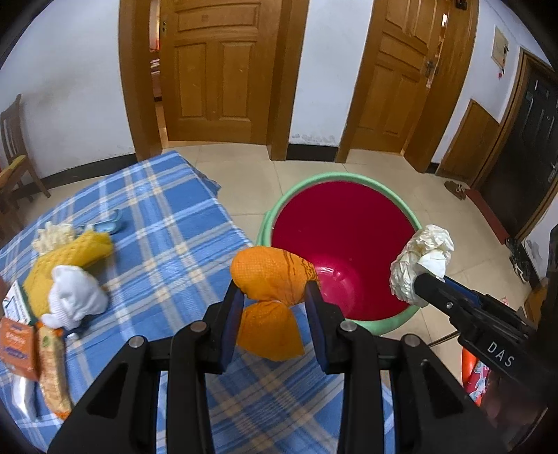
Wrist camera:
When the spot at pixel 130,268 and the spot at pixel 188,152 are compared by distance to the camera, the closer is the spot at pixel 130,268.
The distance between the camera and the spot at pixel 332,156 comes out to 1.4 m.
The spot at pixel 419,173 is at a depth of 1.6 m.
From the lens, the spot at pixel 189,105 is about 1.2 m away.
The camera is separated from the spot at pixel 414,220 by 0.3 m.
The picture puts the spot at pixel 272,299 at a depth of 0.1 m.
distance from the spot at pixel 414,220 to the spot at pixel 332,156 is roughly 1.2 m
